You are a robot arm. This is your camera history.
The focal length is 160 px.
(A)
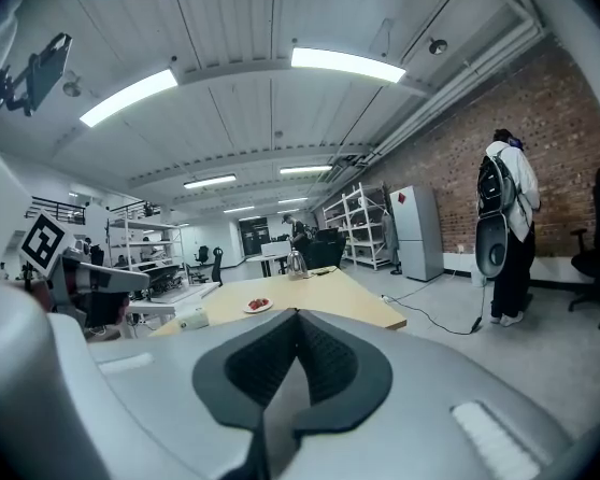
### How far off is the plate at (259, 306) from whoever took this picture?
I'd estimate 0.75 metres.

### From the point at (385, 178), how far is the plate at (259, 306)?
3.74 metres or so.

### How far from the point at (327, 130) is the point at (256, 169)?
Approximately 1.95 metres.

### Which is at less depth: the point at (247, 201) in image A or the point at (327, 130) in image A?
The point at (327, 130) in image A, I think.

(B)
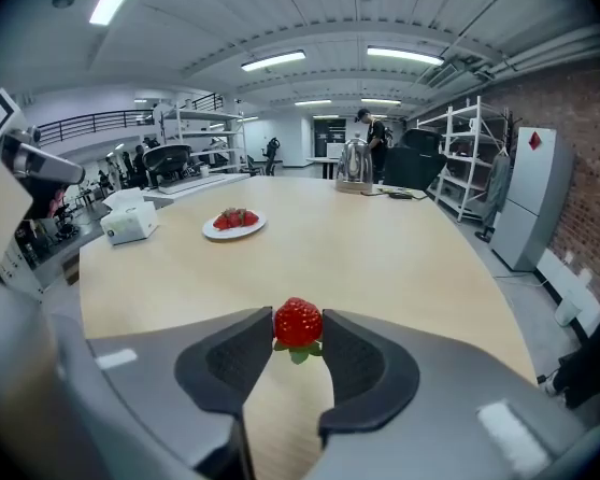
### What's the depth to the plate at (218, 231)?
It's 0.34 metres away.

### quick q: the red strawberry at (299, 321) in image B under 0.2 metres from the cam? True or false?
true

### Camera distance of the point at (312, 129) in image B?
Maybe 4.96 metres.

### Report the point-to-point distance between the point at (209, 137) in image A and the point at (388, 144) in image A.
Around 3.17 metres, point to point.

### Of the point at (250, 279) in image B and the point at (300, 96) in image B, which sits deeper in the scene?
That would be the point at (300, 96) in image B.

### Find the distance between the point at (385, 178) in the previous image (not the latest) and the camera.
I'd say 3.29 metres.

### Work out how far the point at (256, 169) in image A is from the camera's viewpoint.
3.69 metres from the camera.

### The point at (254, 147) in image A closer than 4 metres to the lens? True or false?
true

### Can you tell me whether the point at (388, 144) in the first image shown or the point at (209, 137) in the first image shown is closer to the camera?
Pretty sure it's the point at (209, 137) in the first image shown.

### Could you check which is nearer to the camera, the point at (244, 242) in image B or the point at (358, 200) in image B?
Looks like the point at (244, 242) in image B.

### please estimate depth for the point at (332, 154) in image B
Roughly 2.38 metres from the viewpoint.

